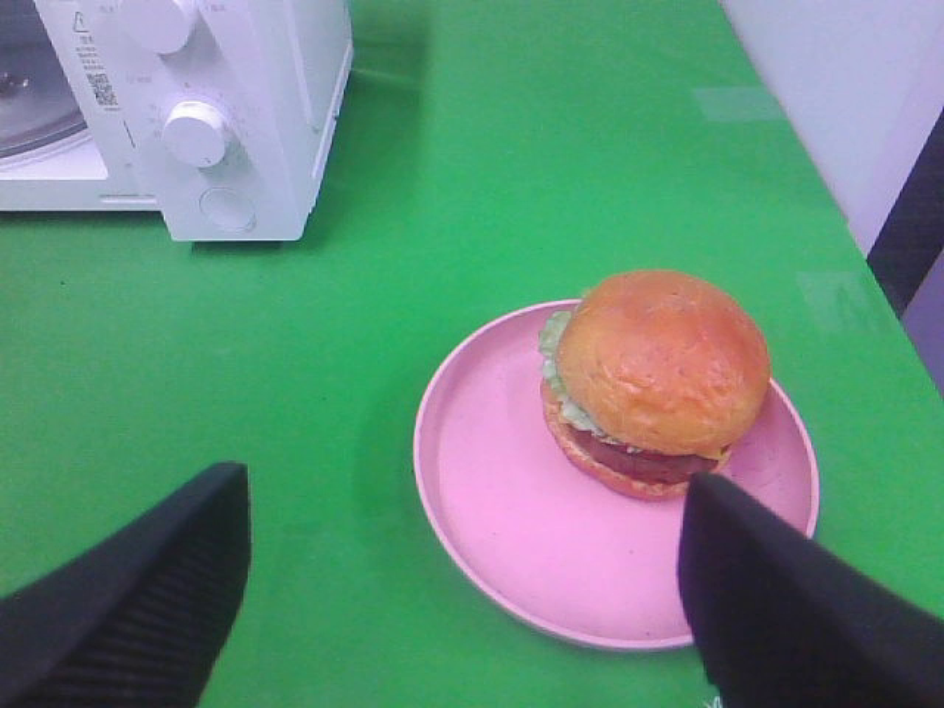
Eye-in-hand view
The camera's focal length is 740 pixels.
How much should the claw move across and up or down to aim at the pink plate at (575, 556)? A rough figure will do.

right 56mm, down 168mm

whats the distance gripper tips -> the round flush button at (230, 210)
A rough figure will do.

426mm

how much left or right till im lined up with the round white dial at (198, 136)
A rough figure will do.

left 155mm

Which way, and how far, should the hand shift sideways to be centered on the burger? A rough figure will do.

right 87mm

Would moving the gripper 80mm in its pointing direction leave it still before the pink plate? (yes/no)

yes

if the hand moves 88mm straight ahead, does it still fall short of the burger
(yes/no)

yes

